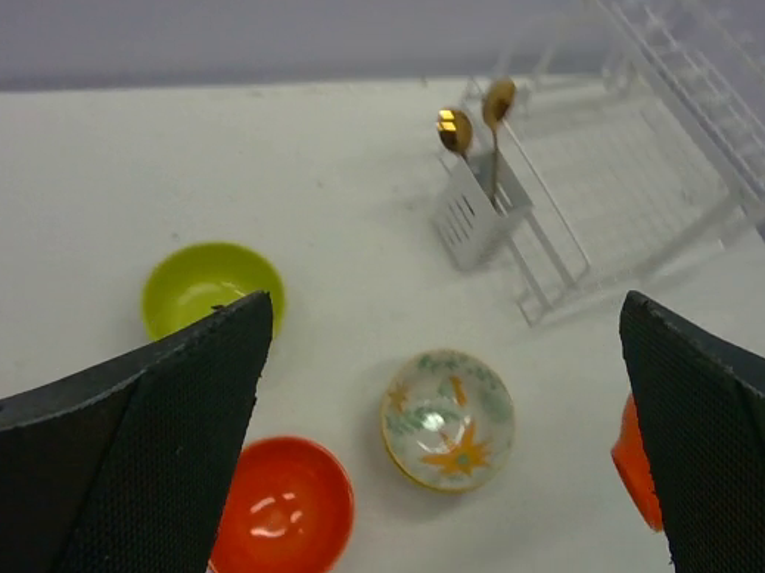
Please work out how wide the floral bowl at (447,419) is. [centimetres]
11.9 cm
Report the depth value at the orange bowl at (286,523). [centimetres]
45.5 cm
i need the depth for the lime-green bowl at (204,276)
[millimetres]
516 mm
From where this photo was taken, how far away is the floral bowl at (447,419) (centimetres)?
54.4 cm
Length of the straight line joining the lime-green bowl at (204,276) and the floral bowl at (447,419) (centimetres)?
26.0 cm
